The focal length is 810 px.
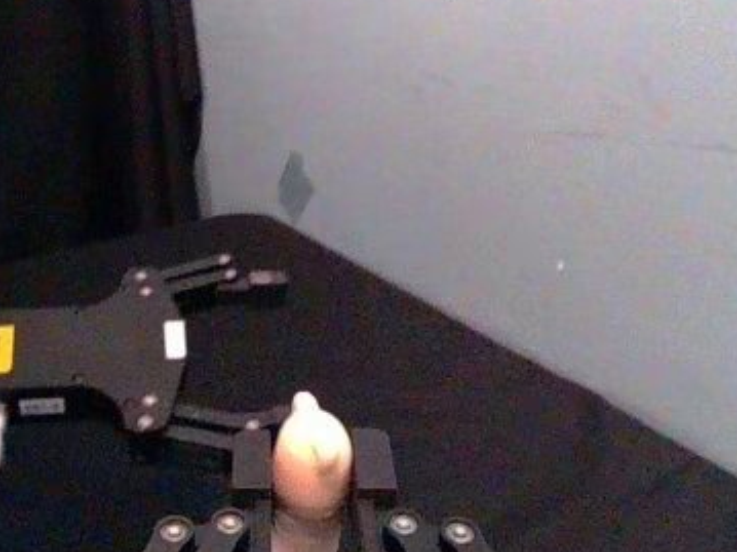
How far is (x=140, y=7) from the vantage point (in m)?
0.867

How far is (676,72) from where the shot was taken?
0.441m

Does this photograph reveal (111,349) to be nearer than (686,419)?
Yes

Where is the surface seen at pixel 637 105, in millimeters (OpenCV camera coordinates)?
(150, -96, 466)

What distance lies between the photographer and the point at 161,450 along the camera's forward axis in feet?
1.044

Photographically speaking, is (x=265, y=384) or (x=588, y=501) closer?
(x=588, y=501)

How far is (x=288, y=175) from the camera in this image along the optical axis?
0.810m

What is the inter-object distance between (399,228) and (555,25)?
0.234m

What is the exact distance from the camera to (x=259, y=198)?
87.5cm

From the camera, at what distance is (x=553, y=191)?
0.535 m

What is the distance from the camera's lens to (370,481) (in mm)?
149

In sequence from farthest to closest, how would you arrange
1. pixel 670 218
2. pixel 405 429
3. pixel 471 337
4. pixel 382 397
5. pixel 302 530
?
pixel 471 337, pixel 382 397, pixel 405 429, pixel 670 218, pixel 302 530

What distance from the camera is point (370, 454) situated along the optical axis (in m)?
0.153

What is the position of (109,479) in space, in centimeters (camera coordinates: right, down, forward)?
(-14.8, 11.7, 46.1)

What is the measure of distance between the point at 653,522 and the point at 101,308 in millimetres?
296

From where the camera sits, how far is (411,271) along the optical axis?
682mm

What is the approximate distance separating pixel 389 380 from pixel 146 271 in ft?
0.779

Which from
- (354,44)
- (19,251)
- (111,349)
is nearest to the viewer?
(111,349)

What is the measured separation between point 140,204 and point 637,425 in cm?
64.6

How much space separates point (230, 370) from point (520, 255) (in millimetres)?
217

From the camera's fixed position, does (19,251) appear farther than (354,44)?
Yes

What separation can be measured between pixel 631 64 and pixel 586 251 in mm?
122

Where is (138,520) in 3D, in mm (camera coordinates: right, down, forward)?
(-122, 130, 430)
